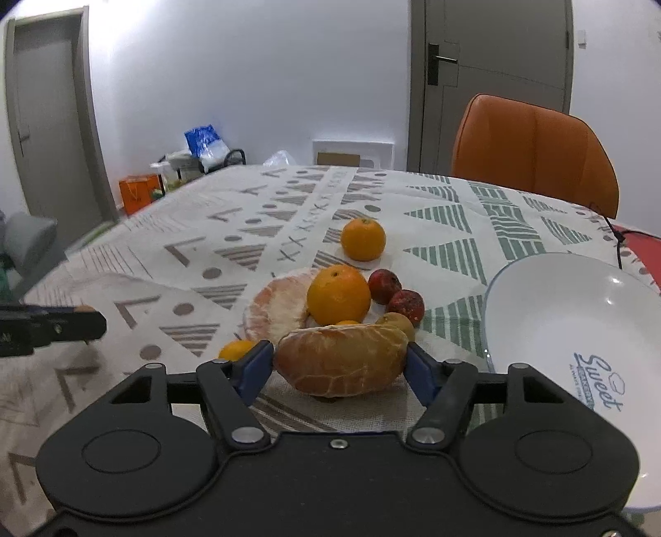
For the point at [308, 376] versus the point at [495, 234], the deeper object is the point at [495, 234].
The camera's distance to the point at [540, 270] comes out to 191 mm.
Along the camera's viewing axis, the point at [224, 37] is 1358 mm out.
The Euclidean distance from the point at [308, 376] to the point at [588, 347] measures 194 mm.
